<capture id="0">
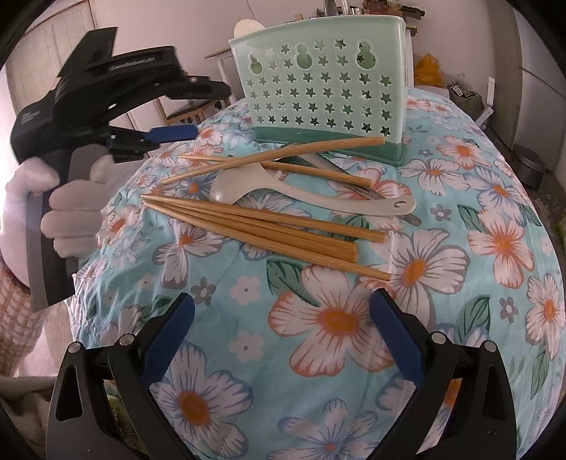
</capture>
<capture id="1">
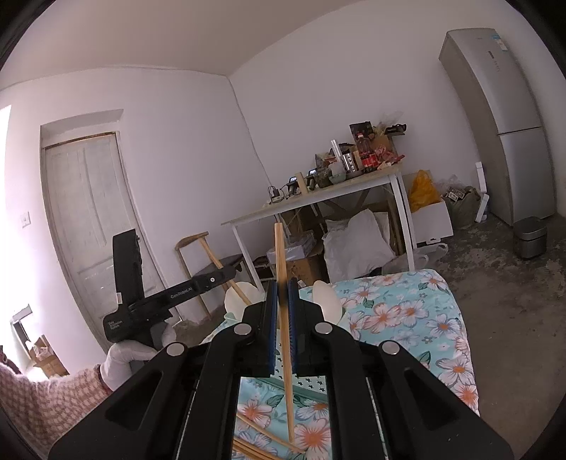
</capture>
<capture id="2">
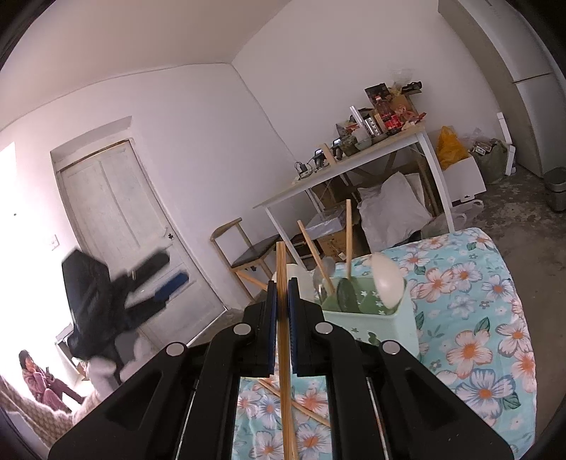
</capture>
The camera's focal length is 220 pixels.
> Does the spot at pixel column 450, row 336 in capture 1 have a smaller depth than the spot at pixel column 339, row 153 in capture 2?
yes
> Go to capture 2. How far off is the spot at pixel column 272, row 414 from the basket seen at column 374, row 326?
approximately 21.8 centimeters
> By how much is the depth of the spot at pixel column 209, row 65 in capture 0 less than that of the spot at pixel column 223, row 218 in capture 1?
71.4 centimeters
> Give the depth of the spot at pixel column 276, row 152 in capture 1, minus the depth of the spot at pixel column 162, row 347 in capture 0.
253.1 centimeters
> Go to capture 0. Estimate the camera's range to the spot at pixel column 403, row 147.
approximately 18.8 centimeters
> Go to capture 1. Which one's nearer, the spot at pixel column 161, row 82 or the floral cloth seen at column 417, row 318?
the floral cloth seen at column 417, row 318
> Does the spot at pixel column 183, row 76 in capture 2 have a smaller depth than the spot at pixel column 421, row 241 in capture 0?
no
